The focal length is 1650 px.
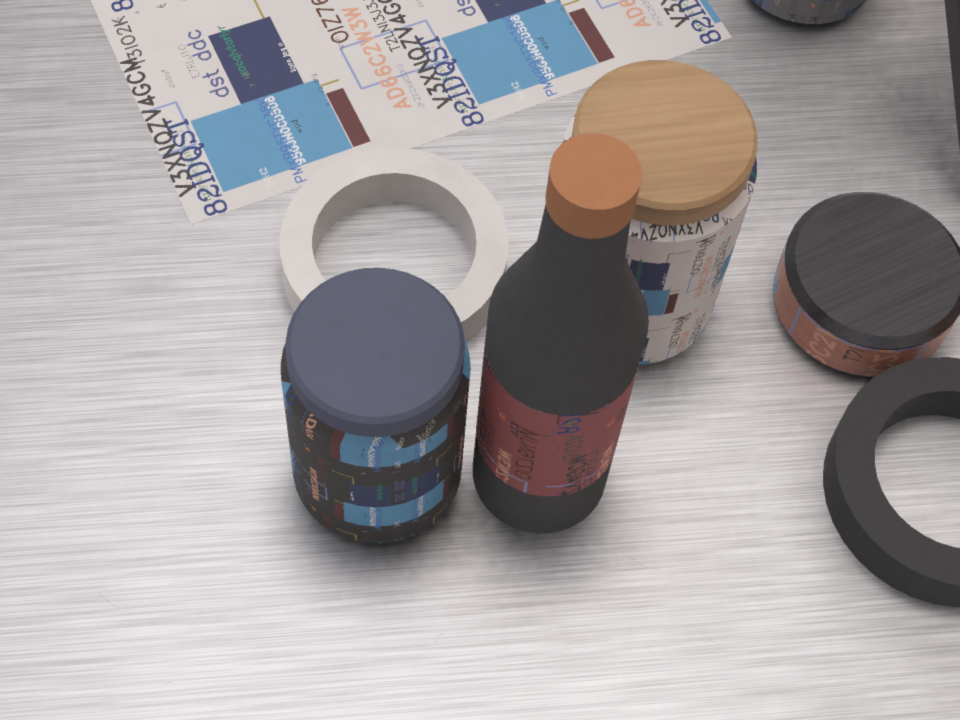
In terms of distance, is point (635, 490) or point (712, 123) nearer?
point (712, 123)

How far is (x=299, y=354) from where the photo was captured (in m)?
0.624

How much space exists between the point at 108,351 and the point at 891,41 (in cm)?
43.2

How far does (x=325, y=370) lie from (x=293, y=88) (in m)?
0.254

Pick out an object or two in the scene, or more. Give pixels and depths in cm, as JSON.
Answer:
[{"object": "can", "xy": [868, 283], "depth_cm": 74.9}, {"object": "bottle", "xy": [563, 346], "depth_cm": 58.7}]

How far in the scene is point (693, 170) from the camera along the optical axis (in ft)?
2.158

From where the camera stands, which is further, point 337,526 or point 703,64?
point 703,64

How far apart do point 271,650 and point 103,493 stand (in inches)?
4.11

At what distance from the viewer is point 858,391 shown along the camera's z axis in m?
0.734

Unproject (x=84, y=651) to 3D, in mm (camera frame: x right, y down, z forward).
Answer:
(-164, 121, 685)

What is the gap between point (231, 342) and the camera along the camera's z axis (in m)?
0.759

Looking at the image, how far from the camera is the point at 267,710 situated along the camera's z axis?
2.222 ft

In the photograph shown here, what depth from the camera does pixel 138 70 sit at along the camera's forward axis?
0.830m

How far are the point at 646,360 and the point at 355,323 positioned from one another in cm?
17.4

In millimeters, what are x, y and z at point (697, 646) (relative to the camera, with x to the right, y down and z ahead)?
(92, 121, 699)

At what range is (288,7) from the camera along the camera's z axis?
855 mm

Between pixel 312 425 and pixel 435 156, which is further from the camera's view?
pixel 435 156

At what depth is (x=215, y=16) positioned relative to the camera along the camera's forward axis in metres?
0.849
